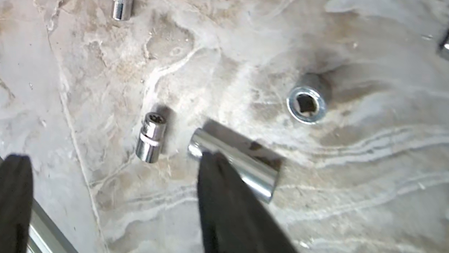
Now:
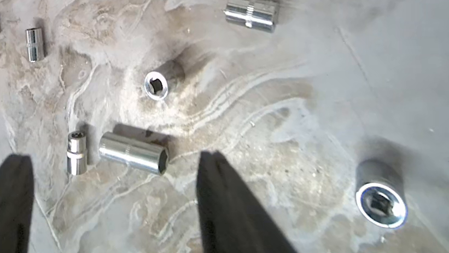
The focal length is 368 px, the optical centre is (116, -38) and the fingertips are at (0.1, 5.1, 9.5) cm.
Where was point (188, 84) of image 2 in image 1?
[334, 109]
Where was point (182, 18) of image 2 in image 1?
[350, 27]
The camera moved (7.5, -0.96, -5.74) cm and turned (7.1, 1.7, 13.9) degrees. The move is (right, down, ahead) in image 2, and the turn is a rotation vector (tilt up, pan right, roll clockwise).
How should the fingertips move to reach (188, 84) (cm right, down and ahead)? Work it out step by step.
Match in image 1: (334, 109)
Lens distortion: small
Without the rotation = (334, 109) rotated by (-7.1, -1.7, -13.9) degrees = (365, 102)
Disparity in x = 365 − 188 = 177 px
Pixels from centre = 365 − 116 = 249 px
Depth = (focal length × move right − pixels from centre × move ahead) ÷ disparity = (368 × 7.5 − 249 × (-5.74)) ÷ 177 = (2760 − (-1429.26)) ÷ 177 = 4189.26 ÷ 177 = 23.7 cm
Right of the camera ≈ 4.6 cm
Down from the camera ≈ 7.3 cm
From the fingertips = (right, down, depth) − fingertips = (4.6, 7.3, 23.7) − (0.1, 5.1, 9.5) = (4.5, 2.2, 14.2) cm
Between the fingers? no
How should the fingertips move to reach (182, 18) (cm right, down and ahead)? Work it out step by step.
Match in image 1: (350, 27)
Lens distortion: small
Without the rotation = (350, 27) rotated by (-7.1, -1.7, -13.9) degrees = (354, 15)
Disparity in x = 354 − 182 = 172 px
Pixels from centre = 354 − 116 = 238 px
Depth = (focal length × move right − pixels from centre × move ahead) ÷ disparity = (368 × 7.5 − 238 × (-5.74)) ÷ 172 = (2760 − (-1366.12)) ÷ 172 = 4126.12 ÷ 172 = 24.0 cm
Right of the camera ≈ 4.3 cm
Down from the camera ≈ 3.4 cm
From the fingertips = (right, down, depth) − fingertips = (4.3, 3.4, 24.0) − (0.1, 5.1, 9.5) = (4.2, -1.7, 14.5) cm
Between the fingers? no
